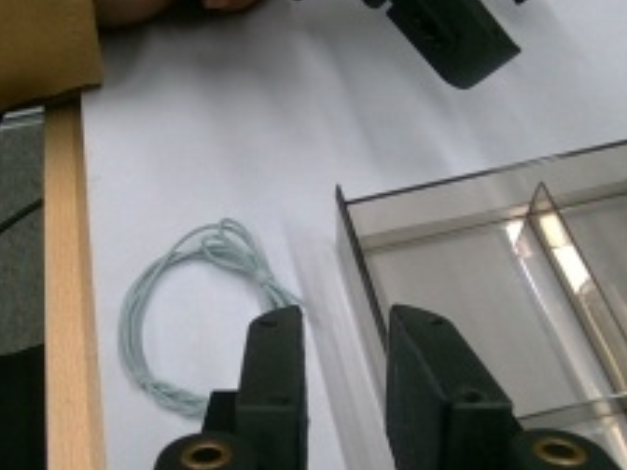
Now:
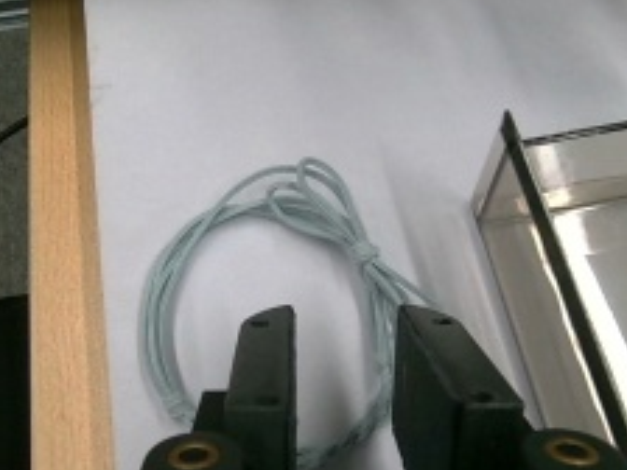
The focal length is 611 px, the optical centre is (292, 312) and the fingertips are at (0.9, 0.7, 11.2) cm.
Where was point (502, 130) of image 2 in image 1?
[336, 195]
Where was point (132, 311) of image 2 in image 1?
[114, 323]
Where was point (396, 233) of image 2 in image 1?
[288, 264]
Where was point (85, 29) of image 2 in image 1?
[83, 141]
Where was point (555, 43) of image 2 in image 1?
[402, 136]
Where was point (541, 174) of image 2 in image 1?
[359, 225]
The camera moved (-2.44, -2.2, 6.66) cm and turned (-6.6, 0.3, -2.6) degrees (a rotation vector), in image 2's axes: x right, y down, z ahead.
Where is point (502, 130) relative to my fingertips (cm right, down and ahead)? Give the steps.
In image 1: (336, 195)
Lens distortion: small
With the camera's turn undone = (336, 195) rotated by (6.6, -0.3, 2.6) degrees = (341, 122)
Parallax in x = 341 − 502 = -161 px
Pixels from centre = 341 − 292 = 49 px
Depth = (focal length × move right − pixels from centre × move ahead) / parallax = (611 × (-2.44) − 49 × 6.66) / (-161) = (-1490.84 − 326.34) / (-161) = -1817.18 / (-161) = 11.3 cm
Right of the camera = (x − centre x) × depth / focal length = (502 − 292) × 11.3 / 611 = 3.9 cm
Down from the camera = (y − centre y) × depth / focal length = (130 − 312) × 11.3 / 611 = -3.4 cm
Offset = (right, down, depth) − fingertips = (3.9, -3.4, 11.3) − (0.9, 0.7, 11.2) = (3.0, -4.1, 0.1) cm
If I closed now, would that point be between the fingertips? no
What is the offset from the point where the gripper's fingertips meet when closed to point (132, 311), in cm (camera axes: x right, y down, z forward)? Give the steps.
In image 1: (114, 323)
Lens distortion: small
With the camera's turn undone = (114, 323) rotated by (6.6, -0.3, 2.6) degrees = (111, 244)
Parallax in y = 244 − 311 = -67 px
Pixels from centre = 244 − 312 = -68 px
Depth = (focal length × move down − pixels from centre × move ahead) / parallax = (611 × (-2.2) − (-68) × 6.66) / (-67) = (-1344.2 − (-452.88)) / (-67) = -891.32 / (-67) = 13.3 cm
Right of the camera = (x − centre x) × depth / focal length = (132 − 292) × 13.3 / 611 = -3.5 cm
Down from the camera = (y − centre y) × depth / focal length = (311 − 312) × 13.3 / 611 = 0.0 cm
Offset = (right, down, depth) − fingertips = (-3.5, 0.0, 13.3) − (0.9, 0.7, 11.2) = (-4.4, -0.7, 2.1) cm
If I closed now, would that point be between the fingertips? no
